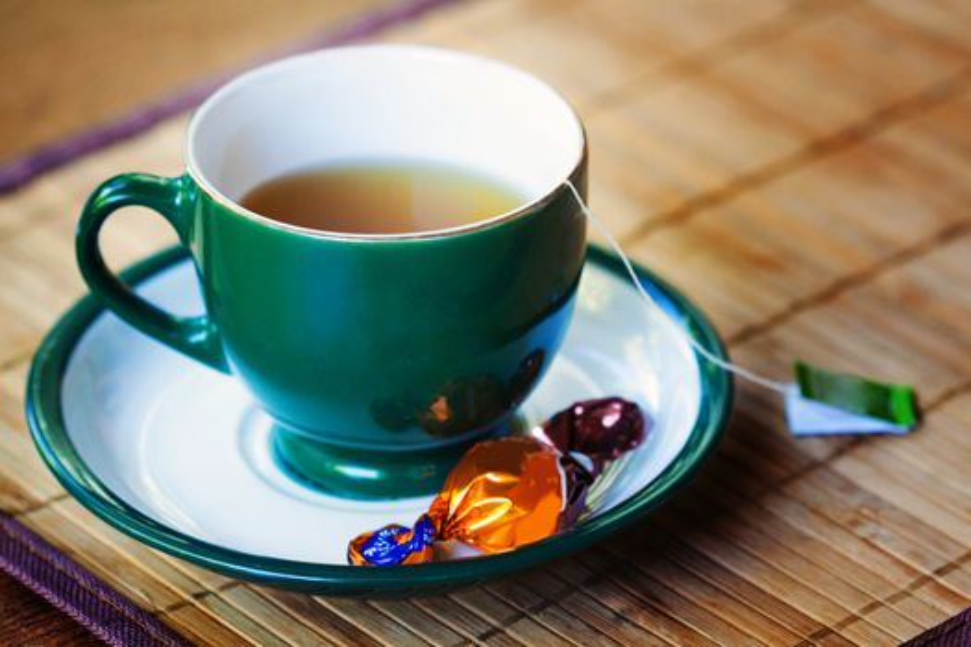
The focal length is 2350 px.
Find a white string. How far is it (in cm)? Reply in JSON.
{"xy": [664, 315], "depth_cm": 52.5}
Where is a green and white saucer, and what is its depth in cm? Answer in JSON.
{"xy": [294, 531], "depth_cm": 47.9}
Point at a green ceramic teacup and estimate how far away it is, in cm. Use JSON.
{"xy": [370, 298], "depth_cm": 45.9}
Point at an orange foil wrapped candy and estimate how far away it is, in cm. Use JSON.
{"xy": [511, 487], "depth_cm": 46.9}
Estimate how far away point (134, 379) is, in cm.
52.0
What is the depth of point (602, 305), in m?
0.54
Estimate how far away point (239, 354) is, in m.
0.48
